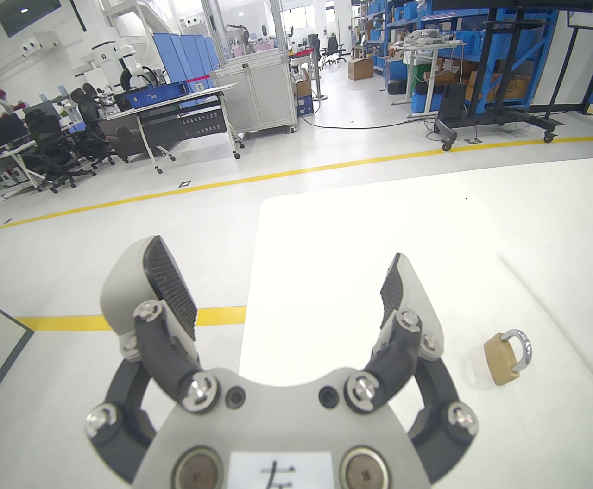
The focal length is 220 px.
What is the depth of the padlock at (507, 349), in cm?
20.1
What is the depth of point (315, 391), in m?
0.060
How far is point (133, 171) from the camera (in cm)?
259.5
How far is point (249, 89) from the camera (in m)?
2.539
